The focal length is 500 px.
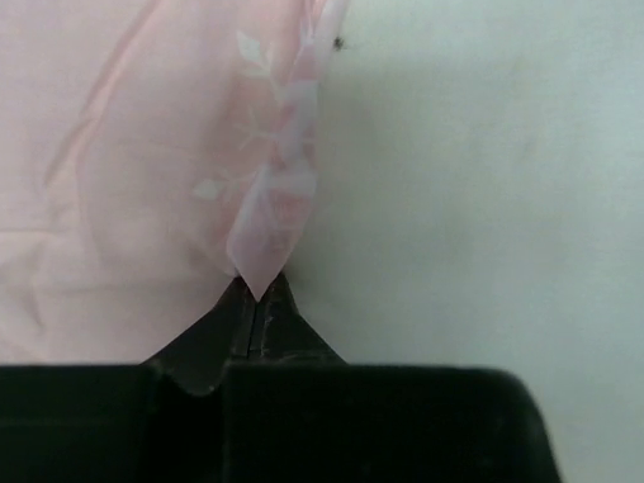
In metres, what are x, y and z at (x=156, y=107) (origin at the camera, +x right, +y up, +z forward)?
(-0.046, 0.037, 0.134)

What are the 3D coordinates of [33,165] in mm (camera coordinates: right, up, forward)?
(-86, 23, 141)

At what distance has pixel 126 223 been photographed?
0.15 m

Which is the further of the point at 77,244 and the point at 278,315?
the point at 77,244

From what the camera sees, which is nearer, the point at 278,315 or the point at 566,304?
the point at 278,315

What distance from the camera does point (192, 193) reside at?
0.14 meters

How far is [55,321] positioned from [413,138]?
13.0 cm

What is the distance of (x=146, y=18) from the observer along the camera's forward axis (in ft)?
0.41

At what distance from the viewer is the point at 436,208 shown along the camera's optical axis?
15.1 centimetres

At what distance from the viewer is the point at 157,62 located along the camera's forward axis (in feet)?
0.42

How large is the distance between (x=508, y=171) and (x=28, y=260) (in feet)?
0.49

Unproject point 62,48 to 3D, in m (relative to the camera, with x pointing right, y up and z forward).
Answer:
(-0.070, 0.052, 0.127)

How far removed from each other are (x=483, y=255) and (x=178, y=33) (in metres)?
0.11

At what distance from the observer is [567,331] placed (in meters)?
0.17

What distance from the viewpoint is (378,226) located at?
153 millimetres

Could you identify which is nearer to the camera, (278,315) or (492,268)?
(278,315)

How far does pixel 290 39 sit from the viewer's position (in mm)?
129

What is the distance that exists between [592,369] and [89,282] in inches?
6.75

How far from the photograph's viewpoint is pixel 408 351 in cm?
17.2
